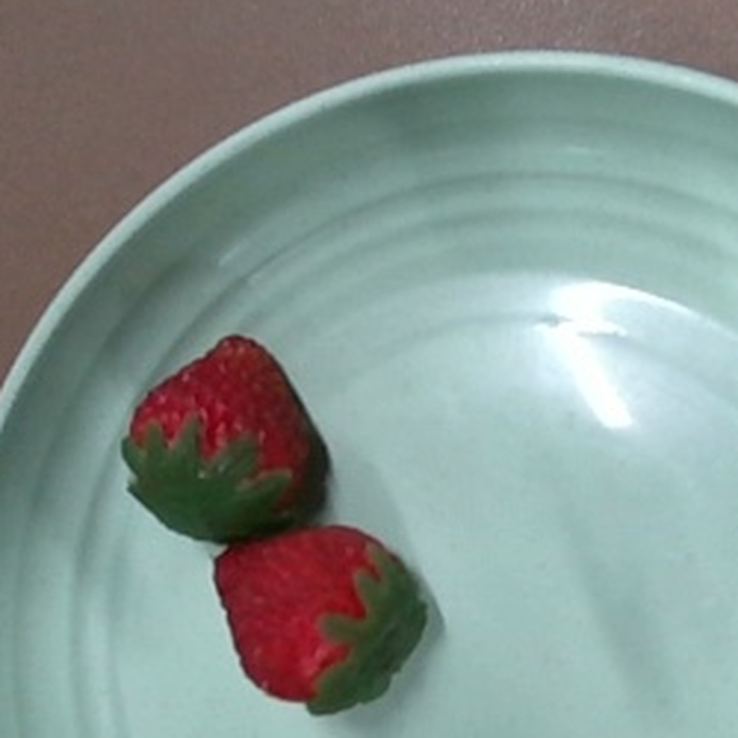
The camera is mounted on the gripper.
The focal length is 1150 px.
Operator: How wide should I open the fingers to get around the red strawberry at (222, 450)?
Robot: About 3.2 cm.
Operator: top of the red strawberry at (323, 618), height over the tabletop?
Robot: It reaches 3.3 cm.
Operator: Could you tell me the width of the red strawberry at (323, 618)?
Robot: 3.2 cm wide.
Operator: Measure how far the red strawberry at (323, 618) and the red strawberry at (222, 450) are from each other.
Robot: It's about 3.2 cm.
